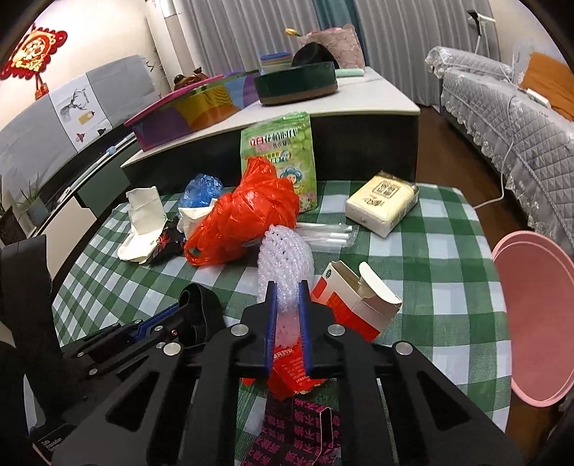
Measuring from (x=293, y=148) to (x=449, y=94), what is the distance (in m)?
1.40

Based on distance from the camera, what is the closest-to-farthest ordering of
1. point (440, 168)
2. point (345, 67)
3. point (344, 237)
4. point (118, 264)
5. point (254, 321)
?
point (254, 321), point (344, 237), point (118, 264), point (345, 67), point (440, 168)

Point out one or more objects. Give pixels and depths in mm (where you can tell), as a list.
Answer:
- green panda pouch (280, 158): 250 mm
- orange plastic bag (244, 222): 176 mm
- torn red-and-white carton (355, 301): 125 mm
- table (431, 251): 176 mm
- blue bag (201, 190): 285 mm
- quilted grey sofa (509, 118)

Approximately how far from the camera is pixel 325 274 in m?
0.14

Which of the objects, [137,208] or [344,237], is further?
[137,208]

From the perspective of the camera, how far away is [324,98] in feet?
0.96

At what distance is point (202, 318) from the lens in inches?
6.40

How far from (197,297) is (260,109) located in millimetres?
303

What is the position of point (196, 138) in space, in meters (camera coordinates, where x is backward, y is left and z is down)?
(-0.299, 0.141, -0.150)

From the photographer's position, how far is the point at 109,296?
0.24m

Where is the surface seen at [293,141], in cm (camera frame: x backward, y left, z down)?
(-24.0, -0.8, -10.8)

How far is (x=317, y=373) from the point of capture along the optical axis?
0.06 metres

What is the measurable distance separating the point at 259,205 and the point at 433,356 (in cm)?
18.0

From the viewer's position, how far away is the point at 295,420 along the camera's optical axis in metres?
0.09

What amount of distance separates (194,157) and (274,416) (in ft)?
1.18

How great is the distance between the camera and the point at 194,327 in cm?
15.5

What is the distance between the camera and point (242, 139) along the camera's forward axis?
10.58 inches

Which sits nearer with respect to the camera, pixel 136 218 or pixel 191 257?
pixel 191 257
